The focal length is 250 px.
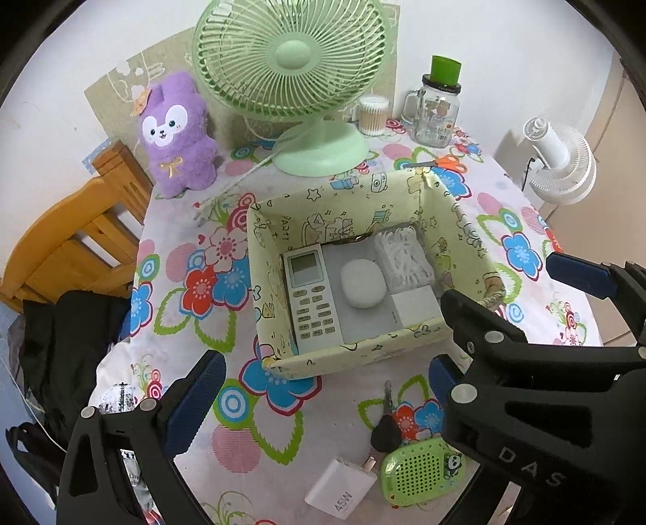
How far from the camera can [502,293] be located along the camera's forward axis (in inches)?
6.31

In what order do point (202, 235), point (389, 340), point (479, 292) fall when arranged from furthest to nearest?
point (202, 235) > point (479, 292) > point (389, 340)

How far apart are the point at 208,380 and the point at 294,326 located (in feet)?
0.485

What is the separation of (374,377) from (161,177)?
0.445 m

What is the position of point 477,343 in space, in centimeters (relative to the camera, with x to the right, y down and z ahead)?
(5.4, 2.2, 7.4)

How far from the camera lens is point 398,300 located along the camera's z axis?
0.235 m

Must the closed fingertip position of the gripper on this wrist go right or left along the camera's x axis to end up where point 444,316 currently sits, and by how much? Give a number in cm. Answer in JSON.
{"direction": "right", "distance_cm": 5.8}

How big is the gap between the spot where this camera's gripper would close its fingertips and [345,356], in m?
0.036

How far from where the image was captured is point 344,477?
0.562ft

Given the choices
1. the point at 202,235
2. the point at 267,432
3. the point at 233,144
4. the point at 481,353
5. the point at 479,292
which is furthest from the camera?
the point at 233,144

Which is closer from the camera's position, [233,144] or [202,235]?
[202,235]

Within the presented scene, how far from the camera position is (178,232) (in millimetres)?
341

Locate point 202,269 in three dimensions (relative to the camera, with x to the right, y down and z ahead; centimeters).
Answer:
(-16.7, -1.7, 30.7)

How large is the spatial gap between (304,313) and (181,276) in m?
0.195

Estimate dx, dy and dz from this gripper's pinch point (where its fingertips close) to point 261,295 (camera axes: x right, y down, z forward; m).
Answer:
(-0.047, -0.025, 0.048)

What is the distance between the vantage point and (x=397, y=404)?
22.1 cm

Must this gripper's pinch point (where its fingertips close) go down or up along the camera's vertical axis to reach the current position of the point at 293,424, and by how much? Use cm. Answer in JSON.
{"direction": "down", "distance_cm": 10.8}

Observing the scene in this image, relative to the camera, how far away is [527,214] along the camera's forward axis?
31.9 cm

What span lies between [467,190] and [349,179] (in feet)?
0.826

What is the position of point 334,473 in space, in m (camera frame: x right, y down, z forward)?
(0.008, 0.172, 0.174)

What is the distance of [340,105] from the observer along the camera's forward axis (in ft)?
0.844

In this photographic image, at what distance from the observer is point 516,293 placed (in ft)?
0.852

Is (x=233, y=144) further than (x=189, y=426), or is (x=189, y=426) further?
(x=233, y=144)

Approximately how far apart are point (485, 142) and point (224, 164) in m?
0.750

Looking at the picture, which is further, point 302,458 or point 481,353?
point 302,458

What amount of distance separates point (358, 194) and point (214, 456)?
31.8 centimetres

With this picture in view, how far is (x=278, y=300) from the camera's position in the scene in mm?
213
